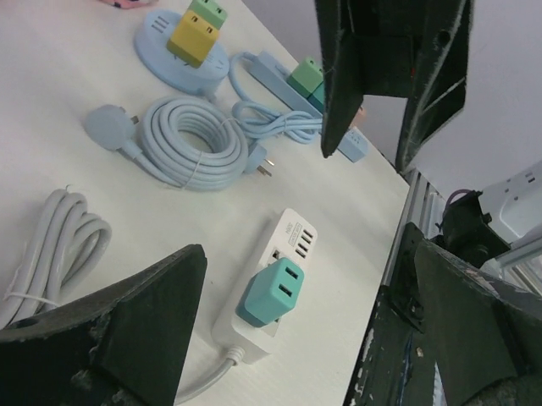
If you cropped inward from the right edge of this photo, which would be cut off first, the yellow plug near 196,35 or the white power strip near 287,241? The white power strip.
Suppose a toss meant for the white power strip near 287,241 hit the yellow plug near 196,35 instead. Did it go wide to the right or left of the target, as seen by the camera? Left.
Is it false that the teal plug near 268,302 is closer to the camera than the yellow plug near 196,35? No.
